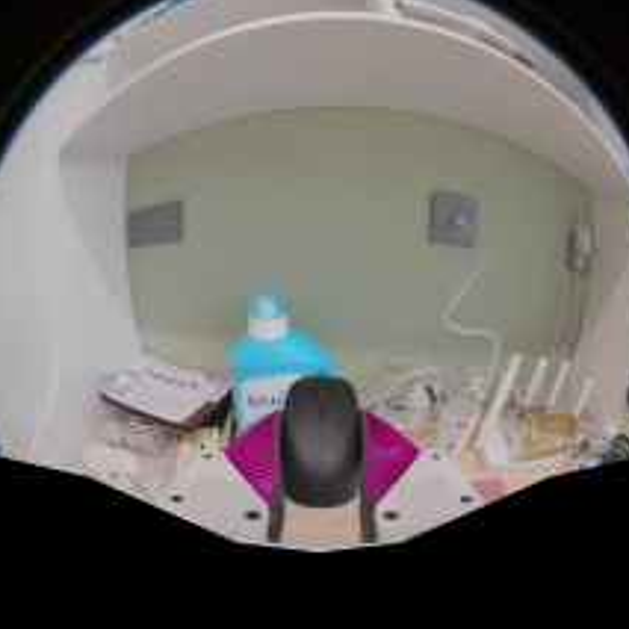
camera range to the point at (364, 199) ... 15.6 in
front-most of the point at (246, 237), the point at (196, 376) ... The point at (246, 237)
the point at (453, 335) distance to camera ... 17.7 in
